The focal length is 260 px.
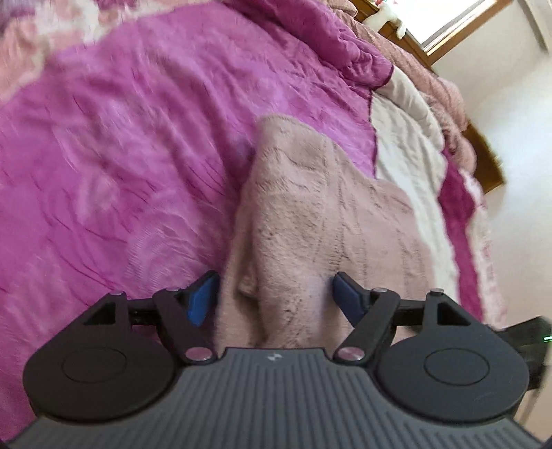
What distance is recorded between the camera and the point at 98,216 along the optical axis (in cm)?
12.2

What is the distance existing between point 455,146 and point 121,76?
92.3 centimetres

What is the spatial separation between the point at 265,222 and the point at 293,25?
465 mm

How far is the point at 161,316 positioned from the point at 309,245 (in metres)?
0.096

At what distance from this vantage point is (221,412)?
41 mm

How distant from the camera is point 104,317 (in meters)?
0.076

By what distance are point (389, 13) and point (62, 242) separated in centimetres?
234.6

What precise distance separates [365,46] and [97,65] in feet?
1.914

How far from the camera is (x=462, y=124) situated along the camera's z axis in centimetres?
93.1

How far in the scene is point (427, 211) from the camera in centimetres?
45.0

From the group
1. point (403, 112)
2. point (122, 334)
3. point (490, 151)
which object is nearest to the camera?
point (122, 334)

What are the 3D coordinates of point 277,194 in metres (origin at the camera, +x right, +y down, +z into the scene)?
(0.000, -0.013, 0.153)

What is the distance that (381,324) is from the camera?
0.074 metres

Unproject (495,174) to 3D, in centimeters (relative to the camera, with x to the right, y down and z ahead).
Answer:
(194.1, -37.4, 164.7)

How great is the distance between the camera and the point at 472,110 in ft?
7.061

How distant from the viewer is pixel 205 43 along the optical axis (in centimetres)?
27.1

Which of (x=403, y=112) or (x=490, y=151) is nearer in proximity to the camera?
(x=403, y=112)

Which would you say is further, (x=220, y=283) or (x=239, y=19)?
(x=239, y=19)

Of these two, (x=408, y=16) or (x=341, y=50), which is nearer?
(x=341, y=50)

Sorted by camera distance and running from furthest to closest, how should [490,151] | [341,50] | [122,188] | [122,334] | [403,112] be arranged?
[490,151], [403,112], [341,50], [122,188], [122,334]

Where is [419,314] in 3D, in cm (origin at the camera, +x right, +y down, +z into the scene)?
(5.6, 3.8, 8.6)

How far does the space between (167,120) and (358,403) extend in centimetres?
20.4

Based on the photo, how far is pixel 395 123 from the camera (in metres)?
0.529
